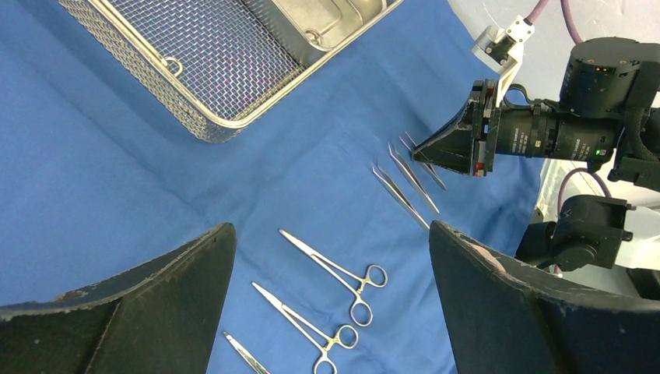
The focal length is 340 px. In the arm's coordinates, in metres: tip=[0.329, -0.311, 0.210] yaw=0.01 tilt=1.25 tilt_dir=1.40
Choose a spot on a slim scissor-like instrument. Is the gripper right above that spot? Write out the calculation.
Slim scissor-like instrument: pixel (319, 259)
Where the gripper would land: (235, 266)
Error right in the picture ≈ 0.086 m
Error up in the picture ≈ 0.011 m
Picture right, in the arm's axes = (cos(yaw), sin(yaw)) = (cos(0.01), sin(0.01)) = (1.000, 0.010)
Picture up, in the arm's axes = (-sin(yaw), cos(yaw)) = (-0.010, 1.000)
Move = error right × picture right + error up × picture up = 0.086 × (1.000, 0.010) + 0.011 × (-0.010, 1.000) = (0.086, 0.012) m
Goal = tip + move = (0.329, -0.311) + (0.086, 0.012) = (0.415, -0.299) m
Length of the move = √(0.086² + 0.012²) = 0.087 m
Lined up (within 0.02 m)? 0.087 ≥ 0.02, so no
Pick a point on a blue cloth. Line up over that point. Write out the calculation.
Blue cloth: pixel (117, 187)
Where the gripper would land: (235, 266)
Error right in the picture ≈ -0.104 m
Error up in the picture ≈ 0.060 m
Picture right, in the arm's axes = (cos(yaw), sin(yaw)) = (cos(0.01), sin(0.01)) = (1.000, 0.010)
Picture up, in the arm's axes = (-sin(yaw), cos(yaw)) = (-0.010, 1.000)
Move = error right × picture right + error up × picture up = -0.104 × (1.000, 0.010) + 0.060 × (-0.010, 1.000) = (-0.105, 0.059) m
Goal = tip + move = (0.329, -0.311) + (-0.105, 0.059) = (0.224, -0.252) m
Length of the move = √((-0.105)² + 0.059²) = 0.120 m
Lined up already (within 0.02 m)? 0.120 ≥ 0.02, so no
